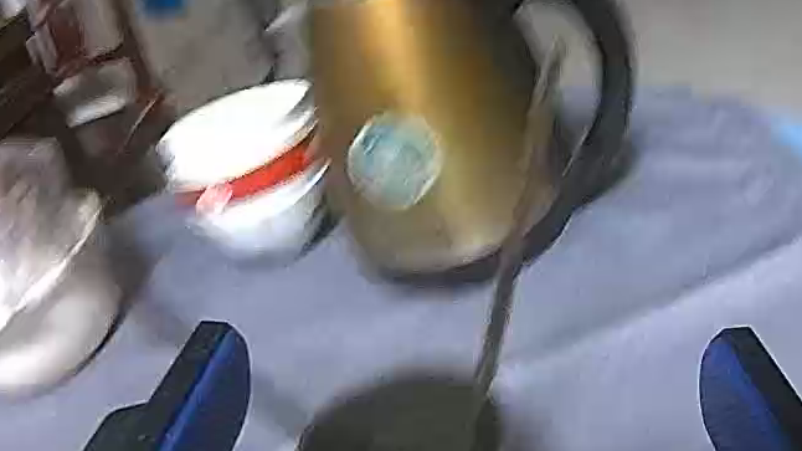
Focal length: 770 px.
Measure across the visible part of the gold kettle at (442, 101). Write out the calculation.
Real size ≈ 20.9 cm
Endpoints: (307, 40), (608, 177)
Apparent size = √((608 - 307)² + (177 - 40)²) = 331 px
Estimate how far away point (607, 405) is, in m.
0.361
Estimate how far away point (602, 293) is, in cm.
43.7
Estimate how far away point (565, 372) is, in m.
0.389
